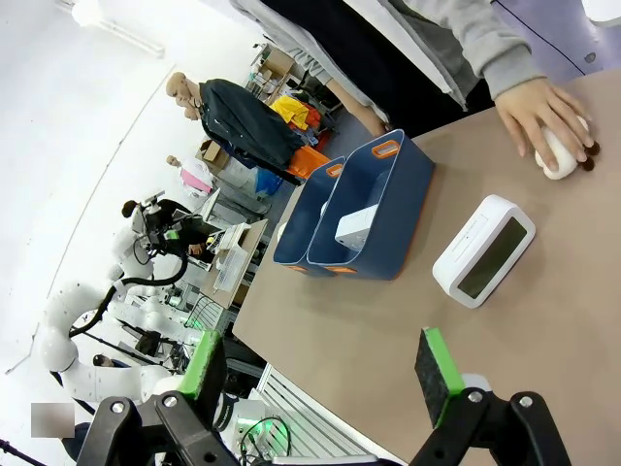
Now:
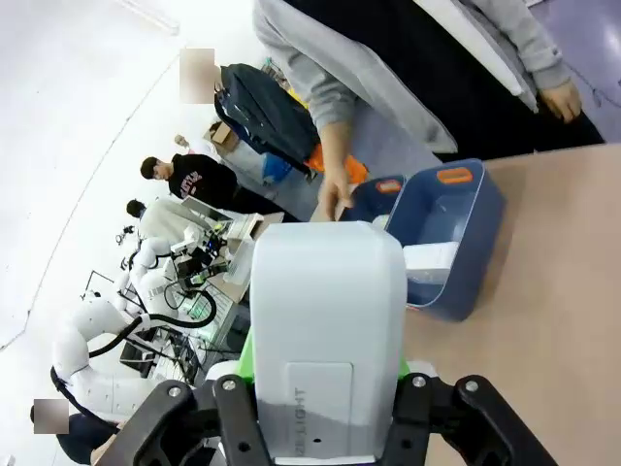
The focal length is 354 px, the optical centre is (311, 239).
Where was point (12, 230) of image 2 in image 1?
[13, 255]
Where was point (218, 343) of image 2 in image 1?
hidden
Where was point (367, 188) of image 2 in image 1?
[319, 175]
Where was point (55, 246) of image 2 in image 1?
[56, 269]
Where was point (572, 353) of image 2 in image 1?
[493, 294]
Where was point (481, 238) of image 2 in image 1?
[405, 199]
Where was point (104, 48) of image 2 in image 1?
[93, 74]
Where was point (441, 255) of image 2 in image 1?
[367, 217]
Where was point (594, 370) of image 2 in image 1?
[515, 307]
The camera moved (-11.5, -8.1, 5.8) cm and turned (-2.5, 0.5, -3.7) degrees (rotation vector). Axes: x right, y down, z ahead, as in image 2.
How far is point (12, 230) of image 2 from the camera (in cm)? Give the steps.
Same point in image 1: (13, 255)
Lens distortion: too large to triangulate
Depth by eye ≈ 331.0 cm
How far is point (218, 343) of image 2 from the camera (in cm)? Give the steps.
Same point in image 1: hidden, so can't triangulate
Depth by eye ≈ 205.2 cm
